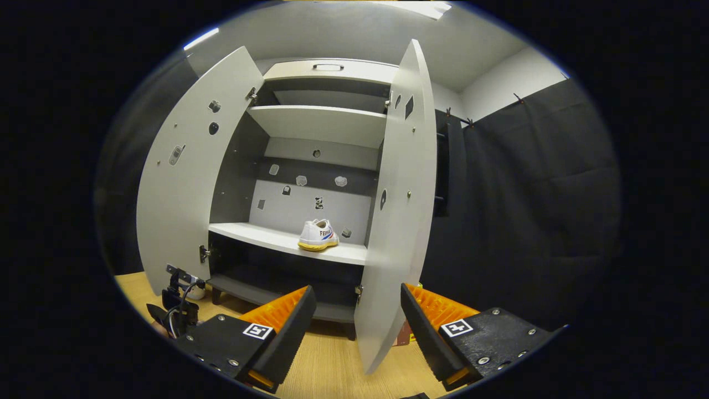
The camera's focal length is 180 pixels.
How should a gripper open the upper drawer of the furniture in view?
It should grasp the handle on the drawer front and pull gently straight outward.
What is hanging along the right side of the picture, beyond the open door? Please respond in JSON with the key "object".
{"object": "black curtain"}
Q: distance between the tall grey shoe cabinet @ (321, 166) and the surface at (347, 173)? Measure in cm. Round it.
Approx. 11 centimetres
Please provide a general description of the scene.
A white cabinet with a dark interior stands with both of its doors open, and a single shoe rests on one of its shelves. Two gripper fingers with orange parts and square printed markers extend into view from the bottom. Black fabric hangs to the right, and the floor has a light wood appearance.
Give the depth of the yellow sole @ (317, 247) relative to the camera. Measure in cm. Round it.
Approx. 42 centimetres
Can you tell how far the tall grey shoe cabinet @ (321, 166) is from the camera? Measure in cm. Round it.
Approx. 71 centimetres
